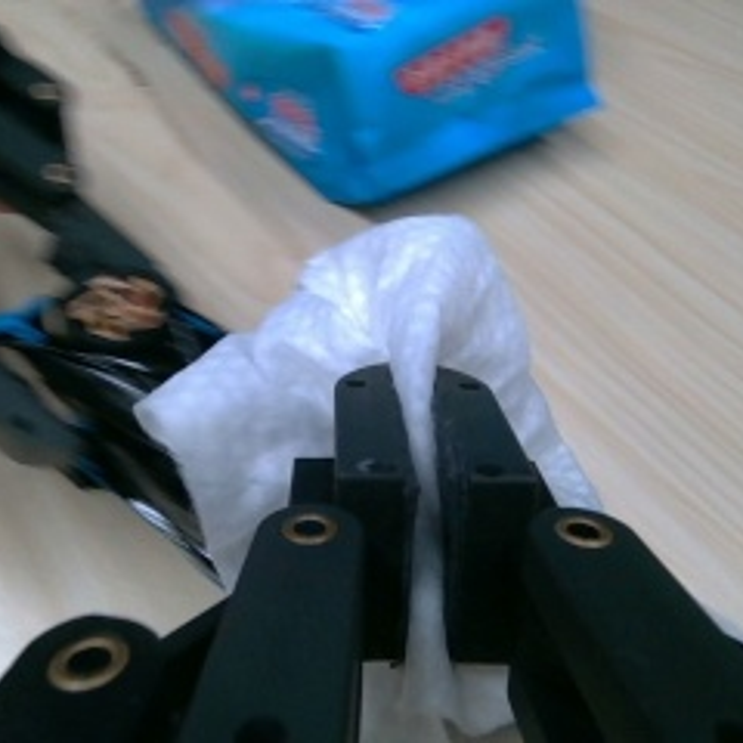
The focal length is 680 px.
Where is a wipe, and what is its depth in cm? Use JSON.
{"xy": [388, 88], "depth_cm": 22.3}
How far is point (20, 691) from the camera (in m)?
0.050
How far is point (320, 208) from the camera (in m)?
0.259
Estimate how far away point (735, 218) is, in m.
0.263
